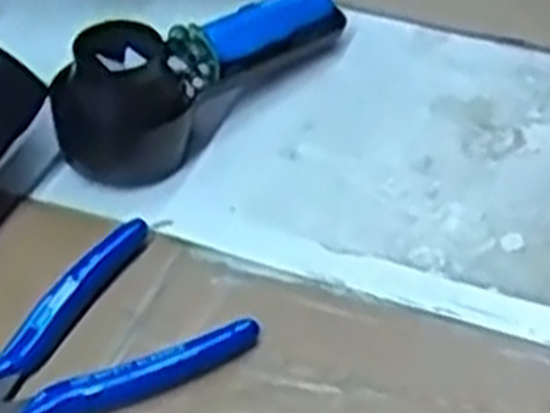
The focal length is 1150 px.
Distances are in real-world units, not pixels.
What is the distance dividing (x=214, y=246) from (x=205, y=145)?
0.226 ft

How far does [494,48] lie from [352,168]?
10.1 centimetres

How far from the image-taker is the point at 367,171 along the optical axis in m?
0.501

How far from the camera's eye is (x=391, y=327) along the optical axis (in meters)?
0.437

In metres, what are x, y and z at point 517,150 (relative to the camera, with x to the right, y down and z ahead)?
(0.105, -0.024, 0.501)

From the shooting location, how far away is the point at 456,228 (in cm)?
47.1

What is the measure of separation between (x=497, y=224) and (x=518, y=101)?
0.076m

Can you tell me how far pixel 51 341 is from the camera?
0.438 metres

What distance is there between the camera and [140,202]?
49.5 cm

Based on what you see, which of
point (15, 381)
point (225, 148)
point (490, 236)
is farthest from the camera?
point (225, 148)

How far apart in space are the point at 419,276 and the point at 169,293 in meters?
0.099

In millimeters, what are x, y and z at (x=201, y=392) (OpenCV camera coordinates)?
(-27, 68, 421)

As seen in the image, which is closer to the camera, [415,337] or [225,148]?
[415,337]

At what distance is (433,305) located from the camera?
1.456 ft

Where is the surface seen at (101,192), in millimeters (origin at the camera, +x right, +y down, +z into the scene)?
(-75, -6, 499)

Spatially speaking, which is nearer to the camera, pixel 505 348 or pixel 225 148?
pixel 505 348

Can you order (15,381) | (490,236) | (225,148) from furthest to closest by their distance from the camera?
(225,148)
(490,236)
(15,381)

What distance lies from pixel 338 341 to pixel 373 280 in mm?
34

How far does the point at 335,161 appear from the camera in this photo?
50.6cm

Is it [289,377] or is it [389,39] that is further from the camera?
[389,39]

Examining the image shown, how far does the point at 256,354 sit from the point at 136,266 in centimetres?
7.1

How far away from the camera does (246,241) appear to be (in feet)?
1.555

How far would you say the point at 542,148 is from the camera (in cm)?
50.1
